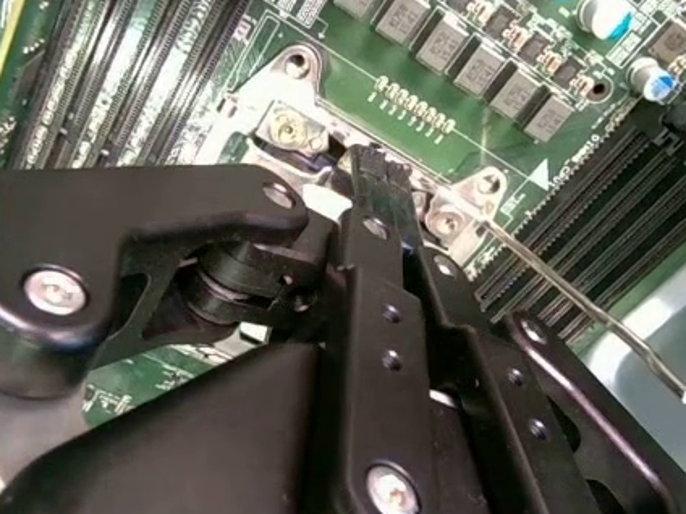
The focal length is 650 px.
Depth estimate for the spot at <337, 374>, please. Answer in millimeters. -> The camera sees the spot at <337, 374> at a depth of 82 mm.
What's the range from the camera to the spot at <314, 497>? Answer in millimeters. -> The z-distance from the camera to the spot at <314, 497> is 67 mm.
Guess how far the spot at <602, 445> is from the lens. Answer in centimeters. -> Relative to the camera, the spot at <602, 445> sits at a depth of 10.9 cm.
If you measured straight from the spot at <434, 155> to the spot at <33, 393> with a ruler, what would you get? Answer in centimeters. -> Between the spot at <434, 155> and the spot at <33, 393>, the distance is 11.5 cm.
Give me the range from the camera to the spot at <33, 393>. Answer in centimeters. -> The camera is separated from the spot at <33, 393> by 7.1 cm.
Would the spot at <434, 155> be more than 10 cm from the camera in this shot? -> Yes
